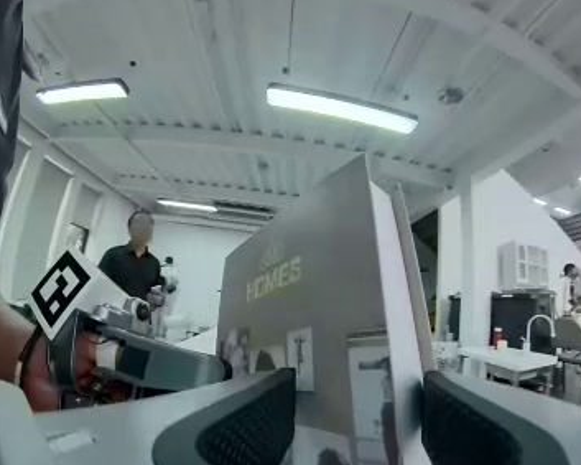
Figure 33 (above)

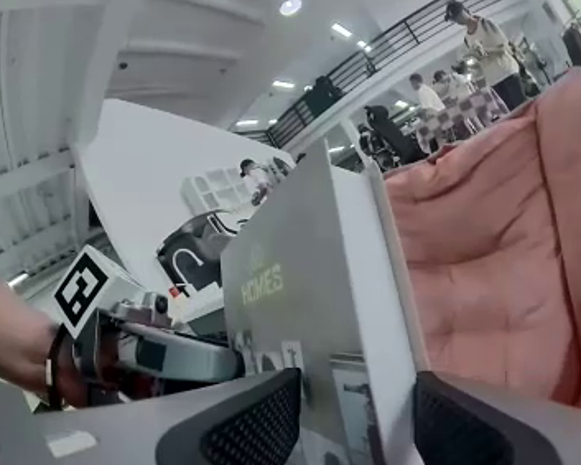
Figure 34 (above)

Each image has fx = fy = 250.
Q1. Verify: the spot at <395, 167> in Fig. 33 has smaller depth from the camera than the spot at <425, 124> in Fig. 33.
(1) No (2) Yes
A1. (1) No

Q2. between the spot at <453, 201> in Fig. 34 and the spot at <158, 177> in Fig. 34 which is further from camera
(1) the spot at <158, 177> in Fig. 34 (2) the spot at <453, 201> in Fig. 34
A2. (1) the spot at <158, 177> in Fig. 34

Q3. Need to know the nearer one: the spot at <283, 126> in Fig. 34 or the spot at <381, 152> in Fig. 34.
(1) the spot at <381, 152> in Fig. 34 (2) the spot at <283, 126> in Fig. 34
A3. (1) the spot at <381, 152> in Fig. 34

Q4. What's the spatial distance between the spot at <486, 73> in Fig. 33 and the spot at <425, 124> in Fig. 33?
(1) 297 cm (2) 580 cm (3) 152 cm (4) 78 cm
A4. (4) 78 cm

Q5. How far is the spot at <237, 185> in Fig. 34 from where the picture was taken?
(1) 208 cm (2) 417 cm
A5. (2) 417 cm

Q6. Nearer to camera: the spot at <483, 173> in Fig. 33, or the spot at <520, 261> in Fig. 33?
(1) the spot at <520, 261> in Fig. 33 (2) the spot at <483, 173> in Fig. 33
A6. (2) the spot at <483, 173> in Fig. 33

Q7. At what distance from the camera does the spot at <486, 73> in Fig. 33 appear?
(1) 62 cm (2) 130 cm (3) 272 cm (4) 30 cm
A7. (2) 130 cm

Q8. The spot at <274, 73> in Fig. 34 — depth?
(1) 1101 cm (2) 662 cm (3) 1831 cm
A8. (2) 662 cm

